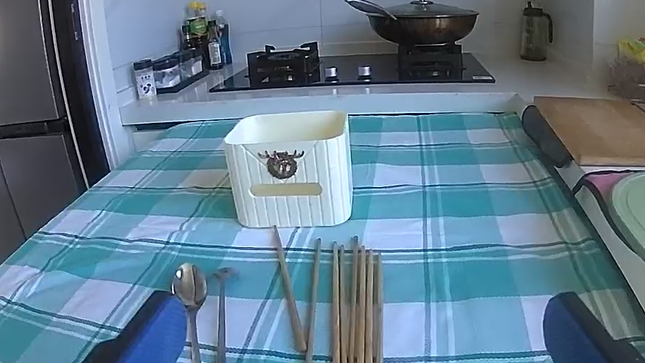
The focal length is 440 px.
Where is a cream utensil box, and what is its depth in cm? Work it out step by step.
Position in the image: (290, 162)
Edge pixels: (229, 174), (350, 167)
Span in pixels = sqrt((350 - 229)^2 + (174 - 167)^2) = 121 px
True span ≈ 15.9 cm
Distance = focal length * true span / span in pixels = 440 * 15.9 / 121 = 57.8 cm
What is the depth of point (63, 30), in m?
0.895
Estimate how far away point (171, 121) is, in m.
1.047
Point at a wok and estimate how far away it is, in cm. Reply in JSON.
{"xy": [419, 21], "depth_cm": 106.6}
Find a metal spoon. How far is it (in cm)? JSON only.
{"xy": [188, 286], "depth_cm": 43.6}
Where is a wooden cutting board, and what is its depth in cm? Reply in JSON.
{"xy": [603, 133], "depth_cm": 62.5}
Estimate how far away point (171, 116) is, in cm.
104.4
